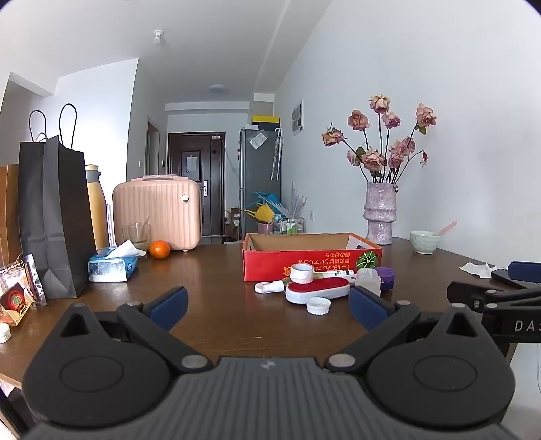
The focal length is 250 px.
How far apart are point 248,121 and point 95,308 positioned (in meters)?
5.026

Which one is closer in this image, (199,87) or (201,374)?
(201,374)

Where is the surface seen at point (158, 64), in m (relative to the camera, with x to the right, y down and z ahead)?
(-1.511, -2.200, 2.690)

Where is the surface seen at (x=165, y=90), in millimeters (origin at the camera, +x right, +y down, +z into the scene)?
(-1799, -2331, 3642)

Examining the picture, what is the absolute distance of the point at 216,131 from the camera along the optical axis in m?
4.884

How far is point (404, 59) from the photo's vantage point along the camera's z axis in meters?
0.885

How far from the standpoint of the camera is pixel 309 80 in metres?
2.208

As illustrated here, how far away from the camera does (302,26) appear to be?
1.921 m

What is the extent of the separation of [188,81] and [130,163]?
1719 millimetres

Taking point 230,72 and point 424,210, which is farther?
point 230,72

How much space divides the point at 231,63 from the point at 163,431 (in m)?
3.705

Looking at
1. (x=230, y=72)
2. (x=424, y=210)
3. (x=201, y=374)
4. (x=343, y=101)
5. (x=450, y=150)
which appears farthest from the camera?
(x=230, y=72)

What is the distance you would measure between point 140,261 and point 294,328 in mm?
538

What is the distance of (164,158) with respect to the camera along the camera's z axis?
4.595m

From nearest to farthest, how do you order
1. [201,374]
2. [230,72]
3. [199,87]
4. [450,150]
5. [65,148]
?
[201,374]
[65,148]
[450,150]
[230,72]
[199,87]

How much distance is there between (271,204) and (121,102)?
7.650 ft

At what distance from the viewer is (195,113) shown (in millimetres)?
4717

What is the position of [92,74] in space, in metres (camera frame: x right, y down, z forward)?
(-2.368, -2.021, 2.302)

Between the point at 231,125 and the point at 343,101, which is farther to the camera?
the point at 231,125

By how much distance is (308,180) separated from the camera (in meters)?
2.439

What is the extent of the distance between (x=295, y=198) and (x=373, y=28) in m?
2.061

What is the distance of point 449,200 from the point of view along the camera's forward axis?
780 mm

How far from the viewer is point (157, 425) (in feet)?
0.115
